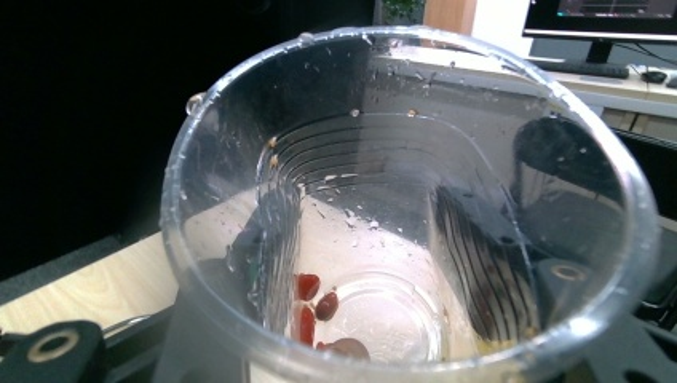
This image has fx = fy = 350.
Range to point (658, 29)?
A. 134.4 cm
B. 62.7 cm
A
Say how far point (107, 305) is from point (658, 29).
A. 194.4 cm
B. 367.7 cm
A
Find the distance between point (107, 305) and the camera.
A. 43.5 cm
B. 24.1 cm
A
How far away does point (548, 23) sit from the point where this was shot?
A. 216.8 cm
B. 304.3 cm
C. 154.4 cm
C
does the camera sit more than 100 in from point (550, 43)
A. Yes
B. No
B
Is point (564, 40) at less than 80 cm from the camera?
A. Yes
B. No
B
